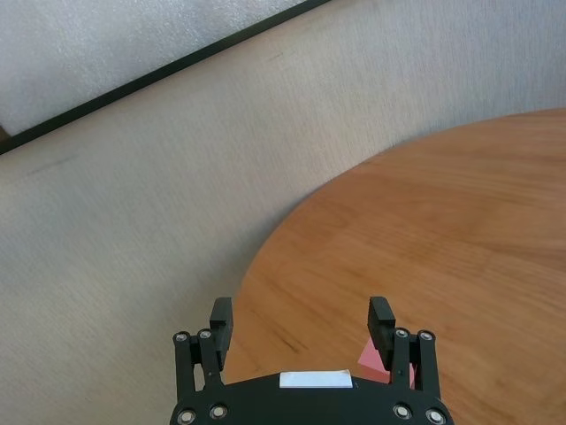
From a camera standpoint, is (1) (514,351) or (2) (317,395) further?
(1) (514,351)

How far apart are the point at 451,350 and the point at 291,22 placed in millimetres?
420

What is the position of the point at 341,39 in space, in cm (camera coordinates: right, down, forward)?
(8.8, -24.8, 48.4)

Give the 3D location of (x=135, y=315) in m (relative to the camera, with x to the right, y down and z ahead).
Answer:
(-0.219, 0.152, 0.529)

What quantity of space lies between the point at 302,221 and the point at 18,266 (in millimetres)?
378

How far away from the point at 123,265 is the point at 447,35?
1.981 feet

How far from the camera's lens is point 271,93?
1.570ft

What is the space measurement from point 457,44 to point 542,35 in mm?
187

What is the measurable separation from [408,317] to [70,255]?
16.80 inches

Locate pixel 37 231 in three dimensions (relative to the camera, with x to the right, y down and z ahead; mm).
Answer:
(-308, 20, 438)

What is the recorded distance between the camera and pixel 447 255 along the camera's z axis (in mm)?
340

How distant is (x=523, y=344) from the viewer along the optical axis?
24.6cm

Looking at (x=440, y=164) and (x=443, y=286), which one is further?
(x=440, y=164)

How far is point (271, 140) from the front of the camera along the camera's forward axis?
1.651 feet

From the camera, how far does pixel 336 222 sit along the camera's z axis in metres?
0.458

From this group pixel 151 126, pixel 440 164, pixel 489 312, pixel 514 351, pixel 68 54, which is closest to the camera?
pixel 514 351

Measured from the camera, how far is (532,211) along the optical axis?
343 millimetres

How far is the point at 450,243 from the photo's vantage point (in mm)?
352

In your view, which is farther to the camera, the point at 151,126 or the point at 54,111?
the point at 151,126

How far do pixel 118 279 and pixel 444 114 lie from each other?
1.929 feet

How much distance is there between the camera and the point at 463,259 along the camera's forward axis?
0.328 m

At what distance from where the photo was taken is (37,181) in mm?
418

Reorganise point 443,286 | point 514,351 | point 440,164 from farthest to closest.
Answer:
1. point 440,164
2. point 443,286
3. point 514,351
